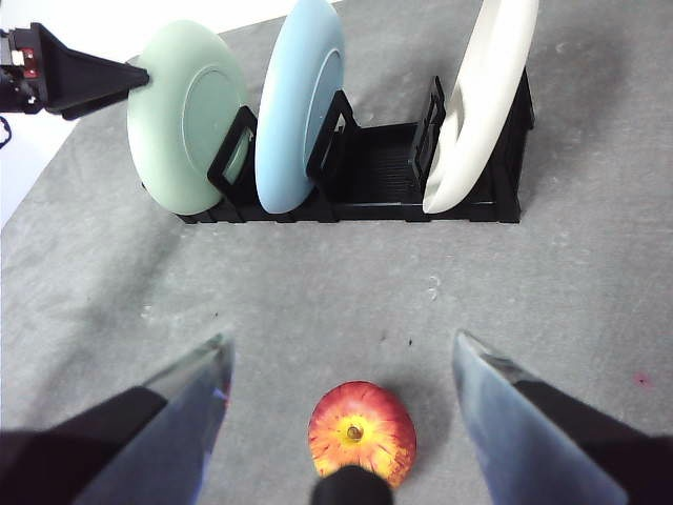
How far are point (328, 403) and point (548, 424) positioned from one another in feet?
0.808

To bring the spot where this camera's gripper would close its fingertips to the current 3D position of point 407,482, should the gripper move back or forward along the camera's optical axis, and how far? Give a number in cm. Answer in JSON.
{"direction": "forward", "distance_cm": 19.8}

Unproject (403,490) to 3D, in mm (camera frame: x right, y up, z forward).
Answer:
(40, -166, 330)

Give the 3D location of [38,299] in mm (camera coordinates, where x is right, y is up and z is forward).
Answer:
(-414, -65, 644)

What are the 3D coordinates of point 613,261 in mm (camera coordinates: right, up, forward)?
(197, -8, 350)

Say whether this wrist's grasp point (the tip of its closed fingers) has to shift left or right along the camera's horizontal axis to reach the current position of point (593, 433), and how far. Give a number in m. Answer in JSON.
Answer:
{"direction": "right", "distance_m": 0.042}

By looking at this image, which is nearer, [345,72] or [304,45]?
[304,45]

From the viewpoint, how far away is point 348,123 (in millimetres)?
506

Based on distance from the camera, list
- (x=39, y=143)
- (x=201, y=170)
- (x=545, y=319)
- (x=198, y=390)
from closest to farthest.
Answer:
(x=198, y=390), (x=545, y=319), (x=201, y=170), (x=39, y=143)

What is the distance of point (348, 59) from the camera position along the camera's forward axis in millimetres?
636

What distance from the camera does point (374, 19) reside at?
2.165ft

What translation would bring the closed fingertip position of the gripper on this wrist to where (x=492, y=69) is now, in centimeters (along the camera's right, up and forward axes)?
(8.5, 13.0, 13.9)

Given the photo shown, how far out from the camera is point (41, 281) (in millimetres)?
666

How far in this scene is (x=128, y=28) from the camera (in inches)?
34.92

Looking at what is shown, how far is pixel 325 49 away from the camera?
0.389 meters

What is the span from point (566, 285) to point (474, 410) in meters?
0.276

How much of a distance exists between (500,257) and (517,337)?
7.1 centimetres

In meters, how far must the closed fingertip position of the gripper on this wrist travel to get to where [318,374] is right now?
0.283

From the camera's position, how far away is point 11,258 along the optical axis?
739mm

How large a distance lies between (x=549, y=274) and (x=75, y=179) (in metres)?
0.748

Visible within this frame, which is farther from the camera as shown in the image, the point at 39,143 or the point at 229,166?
the point at 39,143

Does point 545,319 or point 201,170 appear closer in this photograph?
point 545,319

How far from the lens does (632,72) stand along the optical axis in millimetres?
429

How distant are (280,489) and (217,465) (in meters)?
0.066

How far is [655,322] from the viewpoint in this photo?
1.039 ft

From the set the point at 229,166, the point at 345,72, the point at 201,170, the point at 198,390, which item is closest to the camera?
the point at 198,390

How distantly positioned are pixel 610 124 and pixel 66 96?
0.450m
